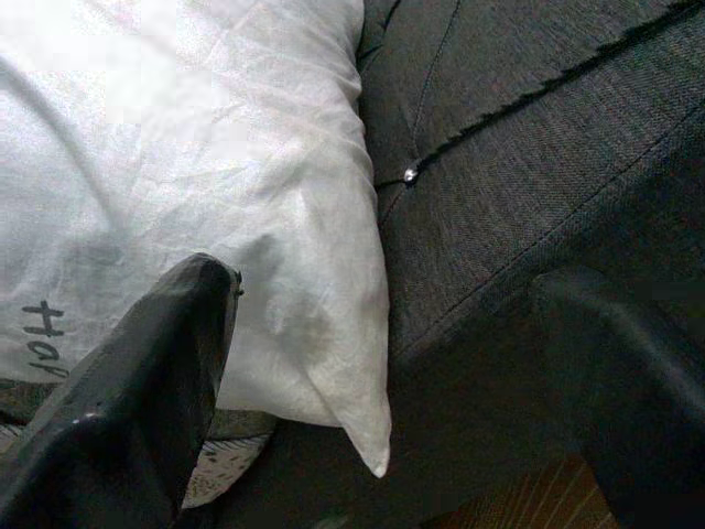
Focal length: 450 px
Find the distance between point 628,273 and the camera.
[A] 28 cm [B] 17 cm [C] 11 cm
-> [B] 17 cm
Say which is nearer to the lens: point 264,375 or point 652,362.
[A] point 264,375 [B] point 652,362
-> [B] point 652,362
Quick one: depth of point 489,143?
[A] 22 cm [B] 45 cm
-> [A] 22 cm
